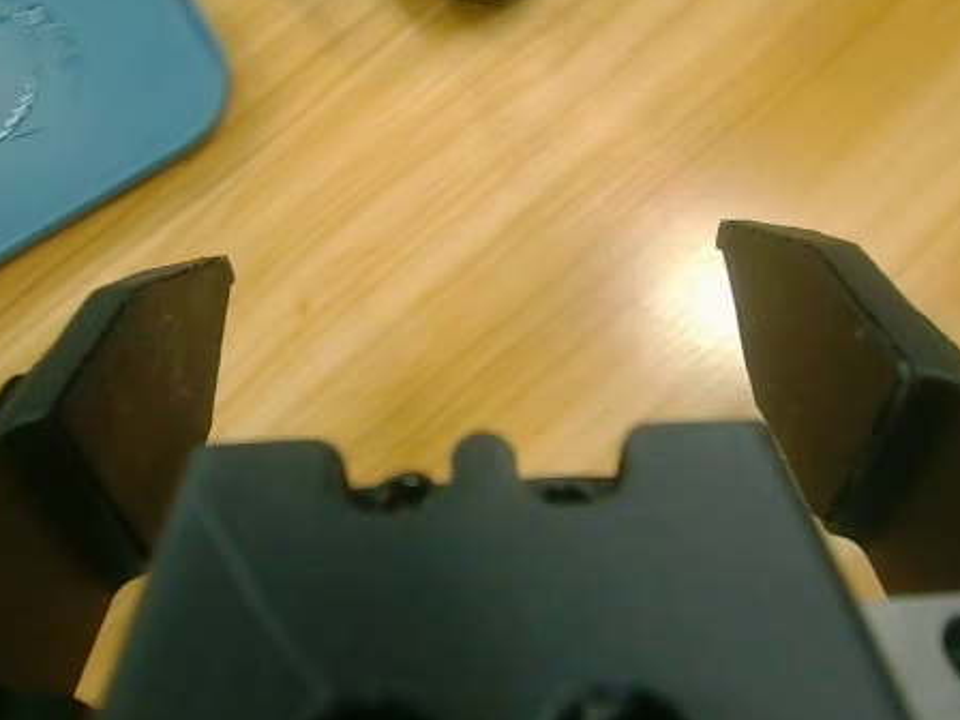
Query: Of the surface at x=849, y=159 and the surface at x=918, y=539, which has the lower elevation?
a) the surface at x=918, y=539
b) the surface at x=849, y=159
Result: b) the surface at x=849, y=159
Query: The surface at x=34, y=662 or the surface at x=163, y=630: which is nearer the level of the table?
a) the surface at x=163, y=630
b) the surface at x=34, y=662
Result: b) the surface at x=34, y=662
